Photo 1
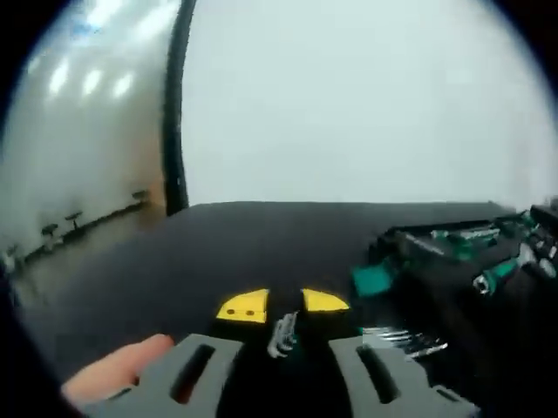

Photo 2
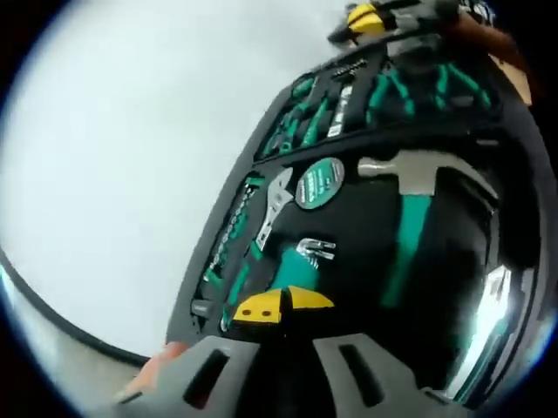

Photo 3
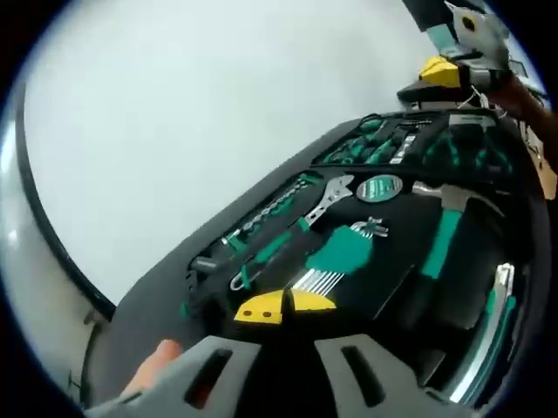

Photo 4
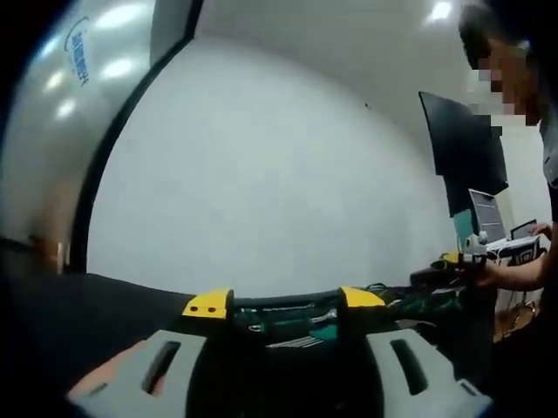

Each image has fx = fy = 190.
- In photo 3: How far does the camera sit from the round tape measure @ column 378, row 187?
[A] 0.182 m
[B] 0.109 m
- A
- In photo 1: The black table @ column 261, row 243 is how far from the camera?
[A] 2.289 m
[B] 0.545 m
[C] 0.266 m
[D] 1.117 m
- C
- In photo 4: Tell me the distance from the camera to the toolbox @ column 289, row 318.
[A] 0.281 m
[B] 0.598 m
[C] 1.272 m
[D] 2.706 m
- A
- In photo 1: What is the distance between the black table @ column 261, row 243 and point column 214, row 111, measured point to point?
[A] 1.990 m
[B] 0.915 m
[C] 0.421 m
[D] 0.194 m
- C
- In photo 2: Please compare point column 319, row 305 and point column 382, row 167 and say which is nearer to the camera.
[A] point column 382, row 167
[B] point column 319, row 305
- B
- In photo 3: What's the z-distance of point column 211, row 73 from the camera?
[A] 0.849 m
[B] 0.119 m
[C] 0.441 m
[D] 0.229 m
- C
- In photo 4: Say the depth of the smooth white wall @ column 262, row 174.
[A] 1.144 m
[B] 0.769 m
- B
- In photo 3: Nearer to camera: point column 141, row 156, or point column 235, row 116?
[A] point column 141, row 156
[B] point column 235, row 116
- A
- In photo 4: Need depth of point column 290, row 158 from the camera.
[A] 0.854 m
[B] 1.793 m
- A
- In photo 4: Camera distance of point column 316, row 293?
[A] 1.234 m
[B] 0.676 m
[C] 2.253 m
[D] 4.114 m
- B
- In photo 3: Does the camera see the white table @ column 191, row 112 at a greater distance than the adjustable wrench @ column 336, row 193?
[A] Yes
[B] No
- A
